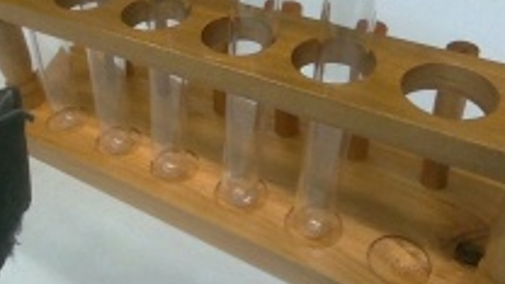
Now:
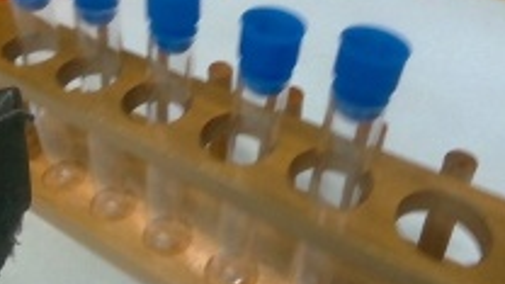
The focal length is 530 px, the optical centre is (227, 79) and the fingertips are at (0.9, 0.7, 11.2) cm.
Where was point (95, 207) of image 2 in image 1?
[101, 145]
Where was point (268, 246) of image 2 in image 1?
[274, 168]
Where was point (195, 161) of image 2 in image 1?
[197, 55]
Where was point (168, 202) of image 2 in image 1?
[174, 136]
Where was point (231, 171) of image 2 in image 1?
[235, 60]
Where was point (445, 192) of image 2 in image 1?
[449, 64]
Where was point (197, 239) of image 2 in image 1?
[204, 166]
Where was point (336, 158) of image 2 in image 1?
[336, 44]
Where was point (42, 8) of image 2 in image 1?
out of view
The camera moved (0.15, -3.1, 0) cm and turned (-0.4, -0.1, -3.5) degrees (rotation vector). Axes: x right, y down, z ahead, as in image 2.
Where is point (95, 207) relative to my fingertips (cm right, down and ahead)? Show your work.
Same point in image 1: (101, 145)
Lens distortion: small
With the camera's turn undone = (101, 145) rotated by (0.4, 0.1, 3.5) degrees = (98, 133)
Disparity in y = 133 - 207 = -74 px
Pixels from centre = 133 - 79 = 54 px
Depth = (focal length * move down - pixels from centre * move ahead) / disparity = (530 * (-3.1) - 54 * 0) / (-74) = (-1643 - 0) / (-74) = -1643 / (-74) = 22.2 cm
Right of the camera = (x - centre x) * depth / focal length = (95 - 227) * 22.2 / 530 = -5.5 cm
Down from the camera = (y - centre y) * depth / focal length = (207 - 79) * 22.2 / 530 = 5.4 cm
Offset = (right, down, depth) - fingertips = (-5.5, 5.4, 22.2) - (0.9, 0.7, 11.2) = (-6.4, 4.7, 11.0) cm
Would closing now pinch that exact spot? no
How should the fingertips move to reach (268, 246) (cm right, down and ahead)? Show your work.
Same point in image 1: (274, 168)
Lens distortion: small
With the camera's turn undone = (274, 168) rotated by (0.4, 0.1, 3.5) degrees = (269, 167)
Disparity in y = 167 - 246 = -79 px
Pixels from centre = 167 - 79 = 88 px
Depth = (focal length * move down - pixels from centre * move ahead) / disparity = (530 * (-3.1) - 88 * 0) / (-79) = (-1643 - 0) / (-79) = -1643 / (-79) = 20.8 cm
Right of the camera = (x - centre x) * depth / focal length = (268 - 227) * 20.8 / 530 = 1.6 cm
Down from the camera = (y - centre y) * depth / focal length = (246 - 79) * 20.8 / 530 = 6.6 cm
Offset = (right, down, depth) - fingertips = (1.6, 6.6, 20.8) - (0.9, 0.7, 11.2) = (0.7, 5.9, 9.6) cm
Would closing now pinch that exact spot? no
